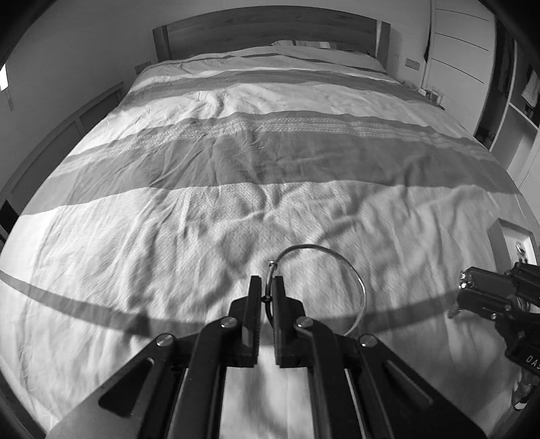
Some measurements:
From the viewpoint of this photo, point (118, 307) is 16.5 centimetres away.
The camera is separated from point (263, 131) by 36.7 centimetres.
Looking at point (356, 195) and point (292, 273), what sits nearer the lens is point (292, 273).
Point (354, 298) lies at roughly 17.6 centimetres from the camera.
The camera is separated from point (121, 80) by 115.6 centimetres.
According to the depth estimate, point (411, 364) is 12.8 centimetres from the camera.
